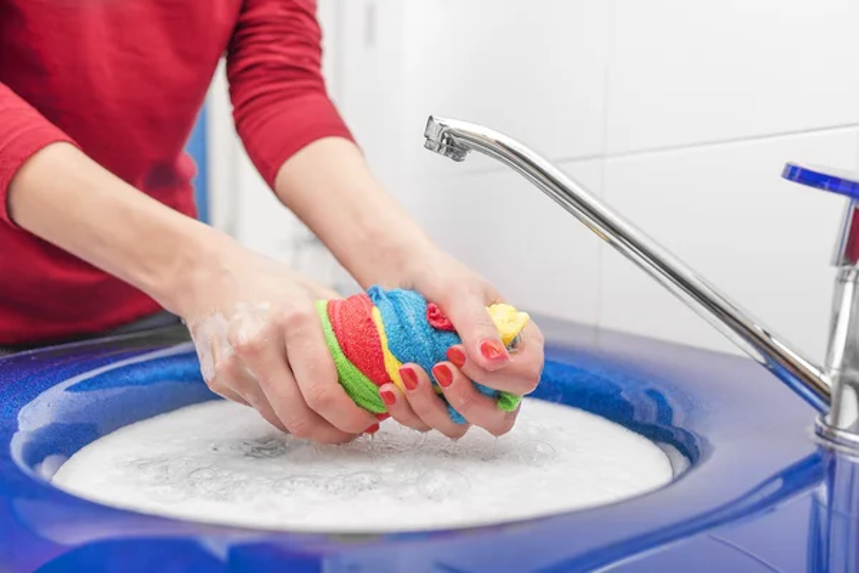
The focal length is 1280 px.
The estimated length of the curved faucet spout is 28.0 cm.
